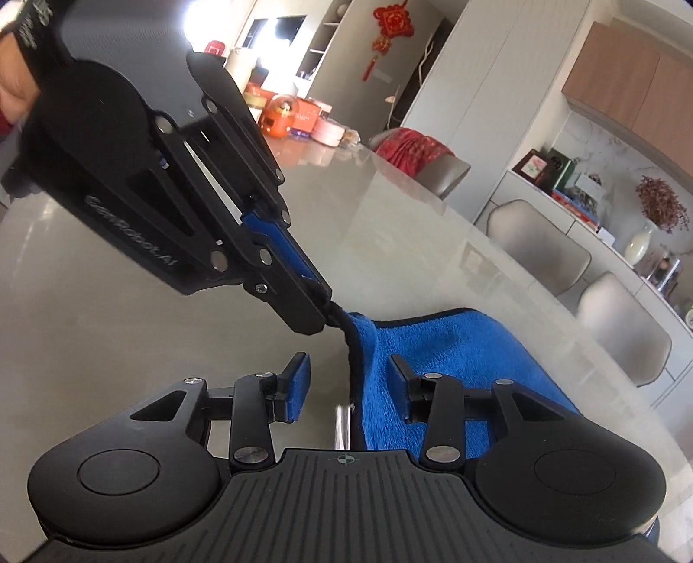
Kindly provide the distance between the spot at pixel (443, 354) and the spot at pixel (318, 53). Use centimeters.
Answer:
approximately 323.5 centimeters
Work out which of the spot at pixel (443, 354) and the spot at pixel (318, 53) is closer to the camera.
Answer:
the spot at pixel (443, 354)
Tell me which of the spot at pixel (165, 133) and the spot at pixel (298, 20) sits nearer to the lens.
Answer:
the spot at pixel (165, 133)
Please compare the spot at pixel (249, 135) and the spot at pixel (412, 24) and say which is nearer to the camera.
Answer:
the spot at pixel (249, 135)
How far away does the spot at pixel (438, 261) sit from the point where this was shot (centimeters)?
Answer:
approximately 43.3 centimeters
